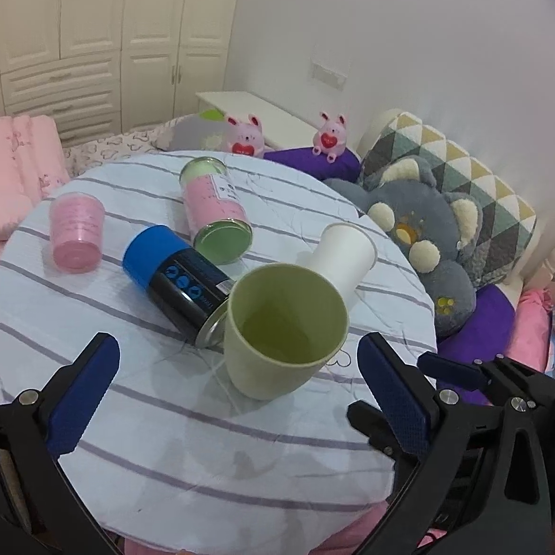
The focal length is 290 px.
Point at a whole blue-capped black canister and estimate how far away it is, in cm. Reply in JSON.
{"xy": [178, 278], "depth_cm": 23.1}
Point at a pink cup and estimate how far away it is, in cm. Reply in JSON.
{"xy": [76, 215], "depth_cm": 26.8}
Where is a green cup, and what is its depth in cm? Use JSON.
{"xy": [288, 321], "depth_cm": 22.6}
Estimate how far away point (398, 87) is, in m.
0.933
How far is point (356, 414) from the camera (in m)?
0.129
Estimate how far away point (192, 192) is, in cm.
32.7
